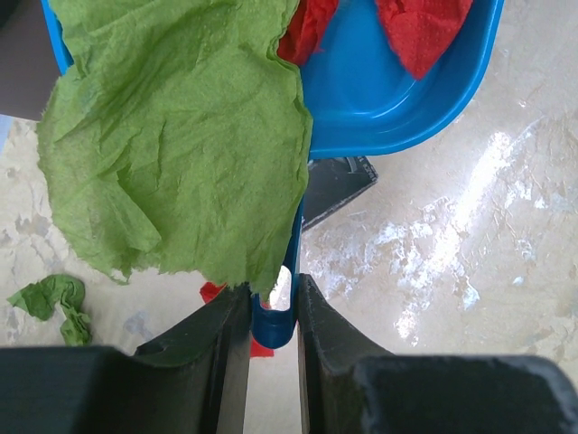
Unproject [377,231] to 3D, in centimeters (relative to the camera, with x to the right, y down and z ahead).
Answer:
(8.5, 1.2, 36.1)

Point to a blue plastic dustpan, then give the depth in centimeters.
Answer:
[388, 100], 10.9 centimeters

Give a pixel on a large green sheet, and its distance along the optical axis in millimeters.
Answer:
(181, 136), 84 millimeters

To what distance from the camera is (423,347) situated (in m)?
0.358

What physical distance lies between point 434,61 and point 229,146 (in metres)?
0.065

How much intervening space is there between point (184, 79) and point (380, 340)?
0.343 metres

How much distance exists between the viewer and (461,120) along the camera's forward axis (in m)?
0.343

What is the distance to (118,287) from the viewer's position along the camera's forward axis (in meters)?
0.411

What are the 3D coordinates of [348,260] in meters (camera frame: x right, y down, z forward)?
(0.055, 0.043, 0.367)

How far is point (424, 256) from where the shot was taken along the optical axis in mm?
354

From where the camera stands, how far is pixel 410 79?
107 millimetres

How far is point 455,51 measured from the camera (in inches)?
4.01

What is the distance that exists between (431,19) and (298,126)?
51 millimetres

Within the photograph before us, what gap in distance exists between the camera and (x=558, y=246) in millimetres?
334

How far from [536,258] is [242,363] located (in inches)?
13.36

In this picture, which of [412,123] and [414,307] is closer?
[412,123]

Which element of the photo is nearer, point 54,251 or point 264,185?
point 264,185

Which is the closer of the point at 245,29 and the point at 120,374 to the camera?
the point at 120,374

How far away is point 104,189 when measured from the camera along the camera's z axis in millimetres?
78
